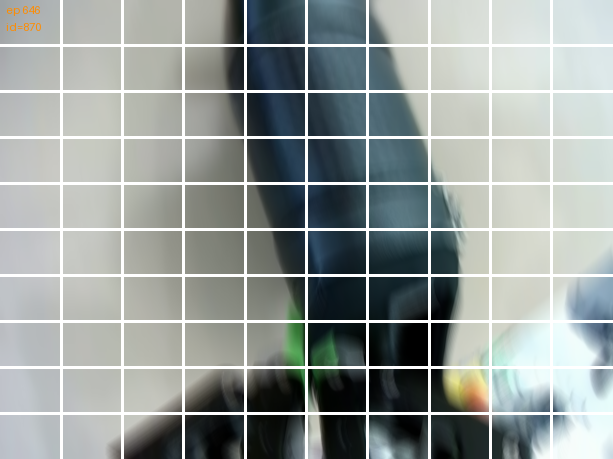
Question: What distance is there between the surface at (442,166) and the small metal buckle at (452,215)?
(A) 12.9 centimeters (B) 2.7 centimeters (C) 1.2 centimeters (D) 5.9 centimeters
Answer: A

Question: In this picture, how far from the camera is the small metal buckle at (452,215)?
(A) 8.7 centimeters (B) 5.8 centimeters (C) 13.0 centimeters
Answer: C

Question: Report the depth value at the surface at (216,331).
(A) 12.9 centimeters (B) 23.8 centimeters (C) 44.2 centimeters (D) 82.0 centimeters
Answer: B

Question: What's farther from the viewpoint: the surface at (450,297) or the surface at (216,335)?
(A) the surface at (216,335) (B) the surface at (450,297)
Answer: A

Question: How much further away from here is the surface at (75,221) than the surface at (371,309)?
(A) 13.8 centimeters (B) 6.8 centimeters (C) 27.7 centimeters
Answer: B

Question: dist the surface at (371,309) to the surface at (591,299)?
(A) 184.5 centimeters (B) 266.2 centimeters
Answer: B

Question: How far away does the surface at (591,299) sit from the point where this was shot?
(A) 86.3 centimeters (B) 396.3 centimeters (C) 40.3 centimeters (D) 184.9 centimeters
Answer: D

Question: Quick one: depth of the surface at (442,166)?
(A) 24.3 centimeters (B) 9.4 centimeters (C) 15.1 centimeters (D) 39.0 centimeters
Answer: A

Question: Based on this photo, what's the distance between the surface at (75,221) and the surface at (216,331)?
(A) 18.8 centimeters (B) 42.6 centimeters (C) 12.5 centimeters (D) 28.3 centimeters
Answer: C

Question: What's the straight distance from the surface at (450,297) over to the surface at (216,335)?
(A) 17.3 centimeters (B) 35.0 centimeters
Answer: A

